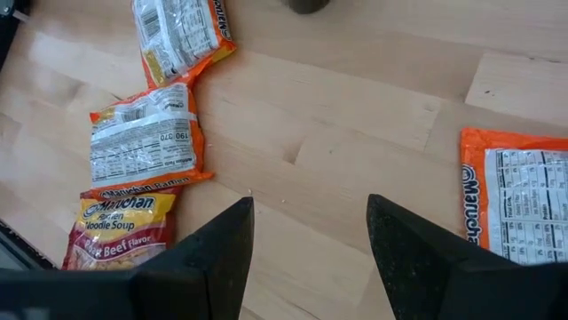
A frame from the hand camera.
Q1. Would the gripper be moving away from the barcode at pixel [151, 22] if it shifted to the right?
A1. Yes.

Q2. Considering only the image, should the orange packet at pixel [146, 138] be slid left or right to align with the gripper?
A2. right

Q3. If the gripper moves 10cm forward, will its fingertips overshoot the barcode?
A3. No.

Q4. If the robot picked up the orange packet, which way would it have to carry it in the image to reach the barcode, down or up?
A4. up

